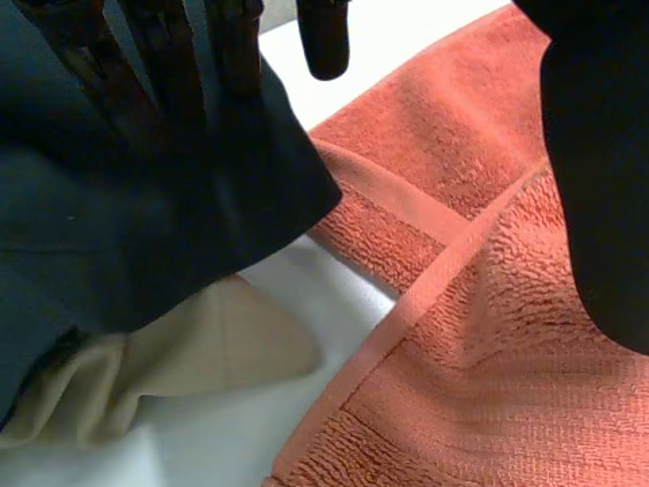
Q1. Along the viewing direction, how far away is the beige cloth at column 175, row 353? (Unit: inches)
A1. It's roughly 6.8 inches from the lens.

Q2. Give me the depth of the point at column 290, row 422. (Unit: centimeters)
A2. The depth is 16.9 centimeters.

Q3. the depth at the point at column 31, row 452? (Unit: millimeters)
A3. 177 millimeters.

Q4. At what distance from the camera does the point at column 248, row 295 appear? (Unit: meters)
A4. I'd say 0.181 meters.

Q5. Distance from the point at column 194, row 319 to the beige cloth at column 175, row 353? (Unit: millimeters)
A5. Looks like 13 millimeters.

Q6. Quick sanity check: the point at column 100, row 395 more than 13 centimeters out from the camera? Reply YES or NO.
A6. YES.

